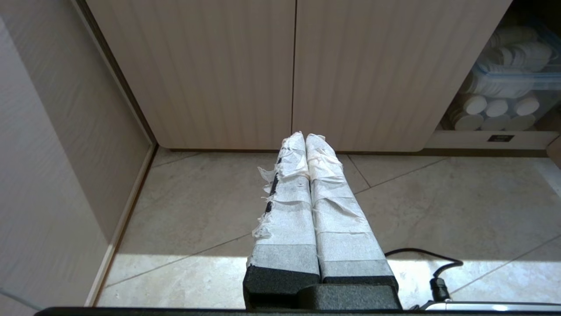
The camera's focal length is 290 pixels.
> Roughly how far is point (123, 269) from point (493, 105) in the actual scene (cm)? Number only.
111.7
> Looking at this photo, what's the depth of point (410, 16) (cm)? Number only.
56.5
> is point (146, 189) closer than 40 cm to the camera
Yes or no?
No
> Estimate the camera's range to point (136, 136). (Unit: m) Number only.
0.858
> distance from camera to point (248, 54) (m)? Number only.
0.639
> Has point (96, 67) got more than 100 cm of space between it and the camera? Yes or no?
No
